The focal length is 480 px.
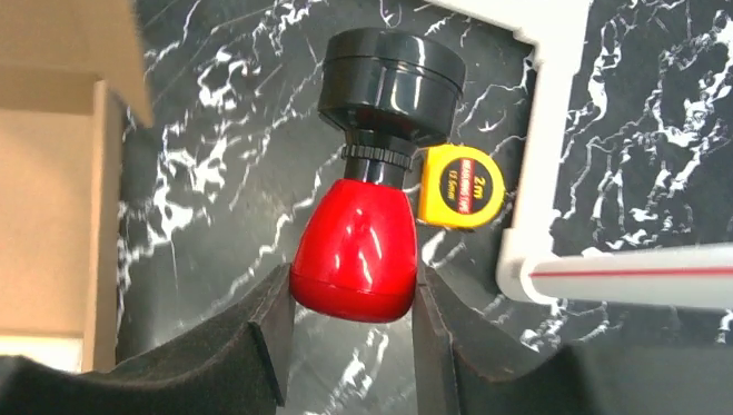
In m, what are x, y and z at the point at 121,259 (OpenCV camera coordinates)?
(-0.153, 0.033, 0.305)

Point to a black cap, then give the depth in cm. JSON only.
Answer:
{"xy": [390, 82], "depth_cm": 13.5}

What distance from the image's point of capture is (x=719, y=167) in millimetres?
399

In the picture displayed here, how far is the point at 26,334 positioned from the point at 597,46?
45.6cm

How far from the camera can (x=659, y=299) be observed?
0.668 feet

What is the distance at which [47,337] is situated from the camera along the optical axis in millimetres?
291

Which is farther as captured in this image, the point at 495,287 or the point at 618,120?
the point at 618,120

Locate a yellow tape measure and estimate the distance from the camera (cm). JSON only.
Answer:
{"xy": [463, 188], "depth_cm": 33.1}

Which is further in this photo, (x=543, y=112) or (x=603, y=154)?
(x=603, y=154)

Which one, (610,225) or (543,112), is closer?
(543,112)

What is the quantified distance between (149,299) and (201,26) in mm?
185

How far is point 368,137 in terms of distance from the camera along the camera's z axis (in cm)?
14.7

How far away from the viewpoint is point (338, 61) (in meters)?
0.145

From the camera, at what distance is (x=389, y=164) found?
147 mm

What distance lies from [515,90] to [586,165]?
0.082 m

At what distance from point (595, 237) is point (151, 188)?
0.323 metres

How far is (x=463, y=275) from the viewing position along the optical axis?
34.5cm

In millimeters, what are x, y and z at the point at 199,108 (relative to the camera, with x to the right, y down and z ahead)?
(-111, -66, 326)

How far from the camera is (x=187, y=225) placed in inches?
12.39
